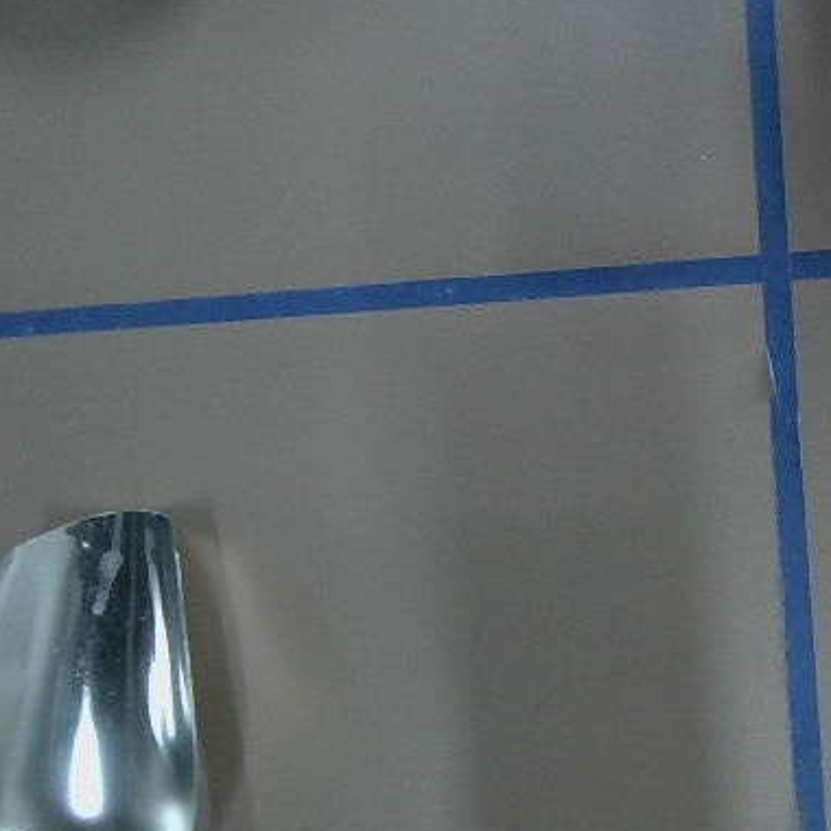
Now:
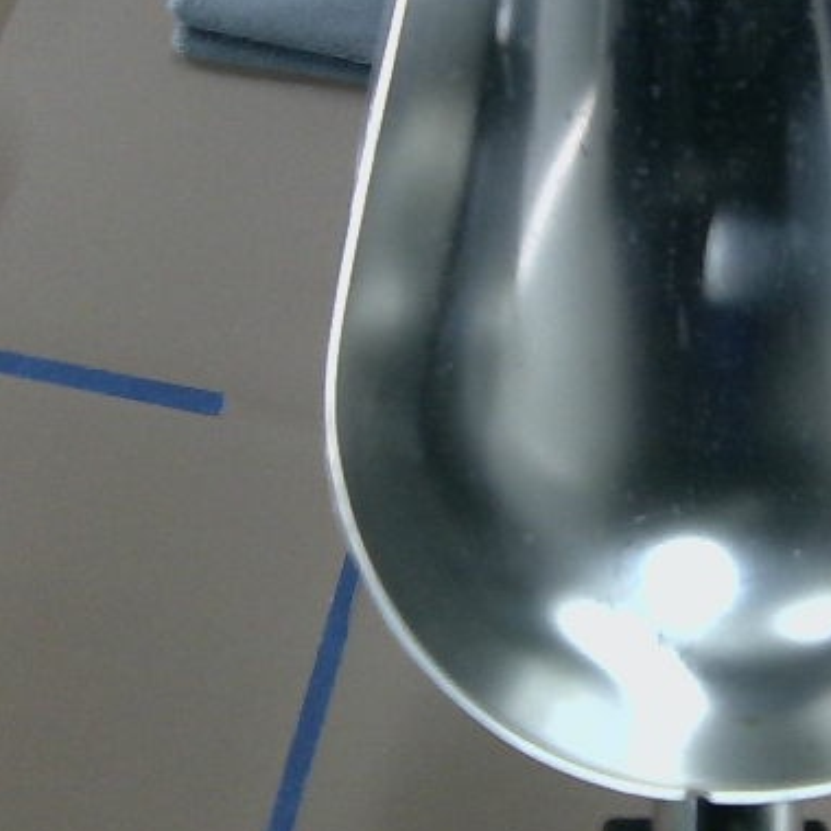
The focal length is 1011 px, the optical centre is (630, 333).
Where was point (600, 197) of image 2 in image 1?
out of view
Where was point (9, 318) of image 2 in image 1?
out of view
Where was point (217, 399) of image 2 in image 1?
out of view
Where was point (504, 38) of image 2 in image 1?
out of view
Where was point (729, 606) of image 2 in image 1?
out of view
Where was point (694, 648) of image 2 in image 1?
out of view
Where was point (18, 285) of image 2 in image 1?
out of view
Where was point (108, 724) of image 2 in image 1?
out of view
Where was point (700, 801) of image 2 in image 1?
out of view
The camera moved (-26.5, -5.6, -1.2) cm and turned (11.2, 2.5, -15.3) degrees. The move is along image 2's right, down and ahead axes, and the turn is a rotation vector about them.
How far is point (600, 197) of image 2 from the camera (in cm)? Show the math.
Same point in image 1: out of view, so can't triangulate
Depth by eye ≈ 21.0 cm
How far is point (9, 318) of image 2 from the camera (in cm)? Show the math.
Same point in image 1: out of view, so can't triangulate
Depth by eye ≈ 42.9 cm
